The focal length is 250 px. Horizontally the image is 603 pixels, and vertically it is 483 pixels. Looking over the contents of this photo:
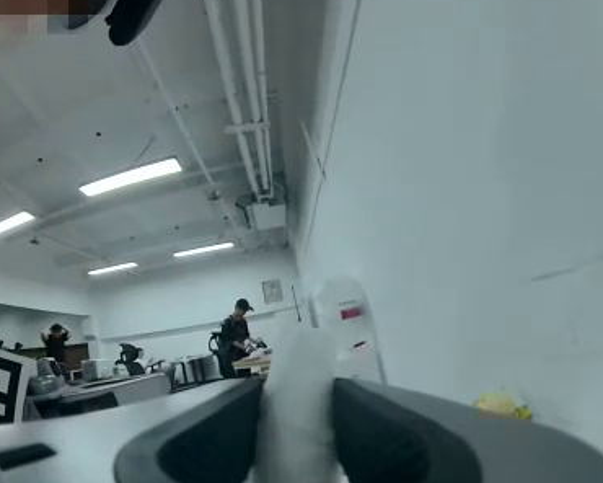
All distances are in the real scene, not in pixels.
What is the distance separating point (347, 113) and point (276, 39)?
1462 mm

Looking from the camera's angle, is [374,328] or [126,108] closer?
[374,328]

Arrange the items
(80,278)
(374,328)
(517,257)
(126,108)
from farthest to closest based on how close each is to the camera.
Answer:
(80,278) → (126,108) → (374,328) → (517,257)

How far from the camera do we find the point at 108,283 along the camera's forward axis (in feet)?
14.190

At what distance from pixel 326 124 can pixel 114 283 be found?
5200mm

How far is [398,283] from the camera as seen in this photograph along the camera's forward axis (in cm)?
90.0

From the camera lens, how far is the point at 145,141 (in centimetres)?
254.9

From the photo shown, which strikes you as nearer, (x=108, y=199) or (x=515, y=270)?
(x=515, y=270)

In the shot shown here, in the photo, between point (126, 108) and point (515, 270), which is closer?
point (515, 270)

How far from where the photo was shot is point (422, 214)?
675mm

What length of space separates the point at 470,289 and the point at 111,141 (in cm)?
346.0

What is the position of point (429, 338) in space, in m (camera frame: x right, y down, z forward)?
(0.425, 0.315, 0.725)

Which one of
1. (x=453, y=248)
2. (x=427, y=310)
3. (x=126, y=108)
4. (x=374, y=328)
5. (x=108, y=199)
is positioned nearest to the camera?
(x=453, y=248)

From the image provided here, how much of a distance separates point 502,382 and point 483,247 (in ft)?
1.027

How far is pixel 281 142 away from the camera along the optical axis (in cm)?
306.1

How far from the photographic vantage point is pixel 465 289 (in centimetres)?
54.0

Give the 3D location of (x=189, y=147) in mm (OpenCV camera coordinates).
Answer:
(-1375, -1180, 2836)

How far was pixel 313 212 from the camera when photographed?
2320 mm

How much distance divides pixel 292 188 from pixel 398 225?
2.631 m

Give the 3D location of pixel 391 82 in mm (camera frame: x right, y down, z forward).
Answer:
(274, -488, 667)

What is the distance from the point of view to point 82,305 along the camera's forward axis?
4.030 m

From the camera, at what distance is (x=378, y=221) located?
0.989 meters

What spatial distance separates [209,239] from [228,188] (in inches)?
50.55
